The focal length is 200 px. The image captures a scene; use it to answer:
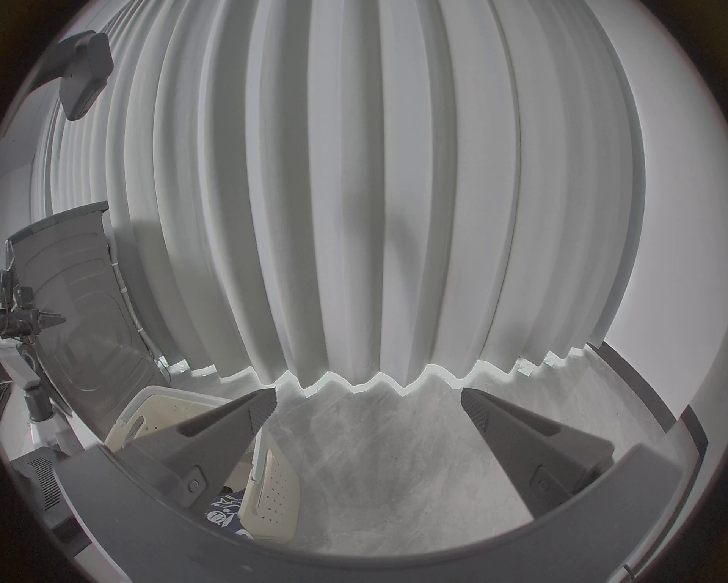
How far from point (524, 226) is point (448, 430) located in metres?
0.725

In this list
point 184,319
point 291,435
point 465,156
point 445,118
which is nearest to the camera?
point 445,118

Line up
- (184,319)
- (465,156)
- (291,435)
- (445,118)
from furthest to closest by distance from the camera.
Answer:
(184,319) > (291,435) > (465,156) > (445,118)

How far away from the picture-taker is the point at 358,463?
479mm

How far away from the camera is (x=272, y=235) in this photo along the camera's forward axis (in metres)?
0.483

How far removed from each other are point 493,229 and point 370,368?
2.099 feet

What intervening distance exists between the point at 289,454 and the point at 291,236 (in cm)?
67.3

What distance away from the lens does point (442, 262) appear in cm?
57.7

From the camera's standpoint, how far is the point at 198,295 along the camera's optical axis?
0.592m

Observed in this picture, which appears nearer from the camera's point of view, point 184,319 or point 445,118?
point 445,118

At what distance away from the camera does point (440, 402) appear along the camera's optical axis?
0.667 meters

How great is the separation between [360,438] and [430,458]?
0.761 feet

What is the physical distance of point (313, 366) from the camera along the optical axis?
720 mm

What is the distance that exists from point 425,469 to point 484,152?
92.2cm

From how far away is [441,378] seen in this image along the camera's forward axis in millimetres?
770

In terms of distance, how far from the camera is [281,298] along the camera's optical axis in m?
0.560

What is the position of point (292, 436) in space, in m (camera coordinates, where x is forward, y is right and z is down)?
(0.556, -0.245, 0.492)

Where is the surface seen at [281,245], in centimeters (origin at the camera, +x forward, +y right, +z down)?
(50.7, -22.6, -12.5)

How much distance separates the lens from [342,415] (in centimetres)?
64.3

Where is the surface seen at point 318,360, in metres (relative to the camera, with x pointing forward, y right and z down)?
(0.731, -0.176, 0.267)

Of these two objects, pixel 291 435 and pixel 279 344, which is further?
pixel 279 344

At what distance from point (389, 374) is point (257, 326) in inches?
21.02
